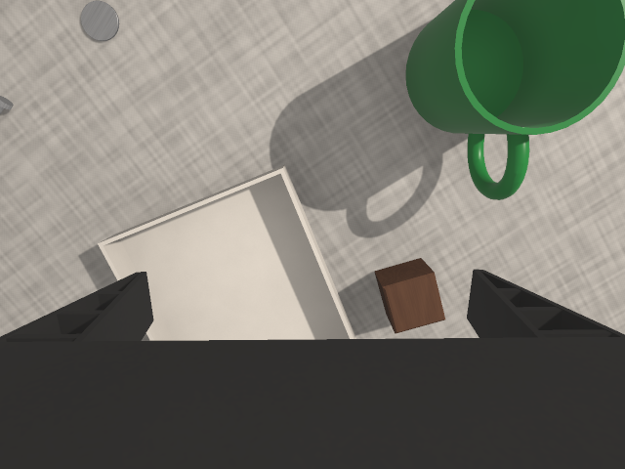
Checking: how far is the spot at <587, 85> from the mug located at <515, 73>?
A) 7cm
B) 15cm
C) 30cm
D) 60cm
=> A
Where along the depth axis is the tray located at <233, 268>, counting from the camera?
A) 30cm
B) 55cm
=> A
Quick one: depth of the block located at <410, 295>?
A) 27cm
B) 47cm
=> A
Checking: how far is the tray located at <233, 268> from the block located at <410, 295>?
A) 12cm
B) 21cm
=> A
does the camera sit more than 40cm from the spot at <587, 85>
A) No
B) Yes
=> A
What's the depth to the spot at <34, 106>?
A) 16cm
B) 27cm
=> B
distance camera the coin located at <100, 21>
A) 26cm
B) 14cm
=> A
